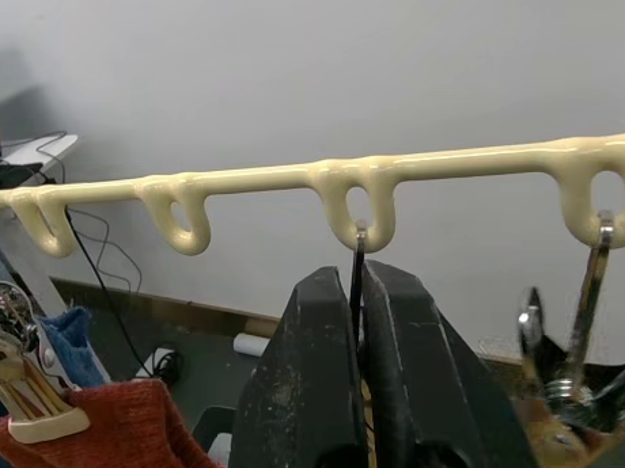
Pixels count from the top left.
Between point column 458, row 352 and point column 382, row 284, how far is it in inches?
0.7 inches.
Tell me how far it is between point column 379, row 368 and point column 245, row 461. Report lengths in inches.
1.0 inches.
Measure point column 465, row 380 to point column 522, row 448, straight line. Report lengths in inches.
0.4 inches.
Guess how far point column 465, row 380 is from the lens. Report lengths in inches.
2.7 inches.
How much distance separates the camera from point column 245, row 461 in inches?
2.4 inches.
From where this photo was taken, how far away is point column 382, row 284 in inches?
3.5 inches.
